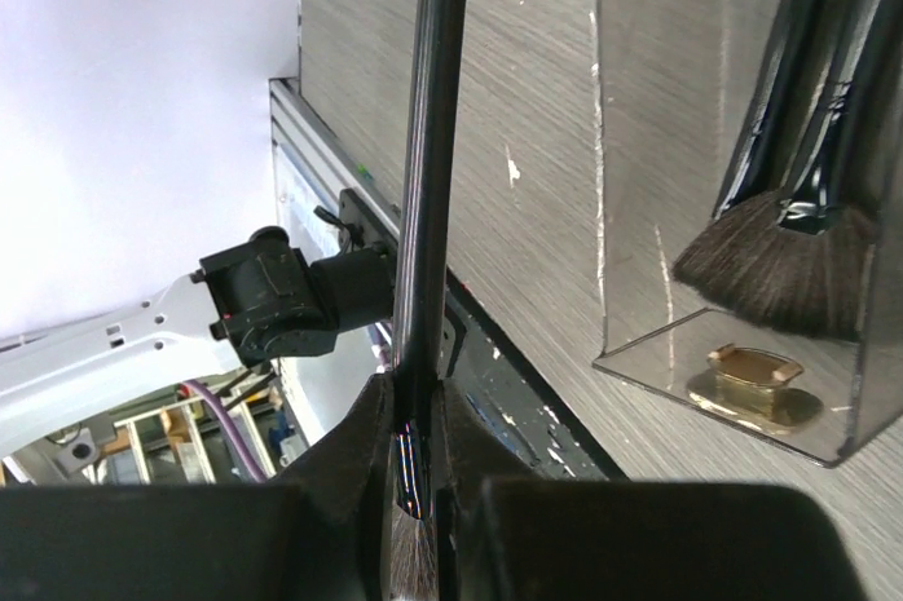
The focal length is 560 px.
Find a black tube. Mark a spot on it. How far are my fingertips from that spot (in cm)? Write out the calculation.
Where the fingertips would meet: pixel (412, 385), depth ≈ 14.9 cm
Black tube: pixel (444, 29), depth ≈ 10.3 cm
Ahead = object depth − fingertip depth = 10.3 − 14.9 = -4.6 cm
Right of the fingertips ≈ 0.7 cm
Down from the fingertips ≈ -7.2 cm
Straight-line distance = √(ahead² + right² + down²) = √((-4.6)² + 0.7² + (-7.2)²) = 8.6 cm
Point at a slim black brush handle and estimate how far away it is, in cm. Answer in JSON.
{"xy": [848, 70], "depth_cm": 15.3}
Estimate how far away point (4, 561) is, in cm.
3.1
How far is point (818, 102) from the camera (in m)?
0.16
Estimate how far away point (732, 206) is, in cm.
19.1
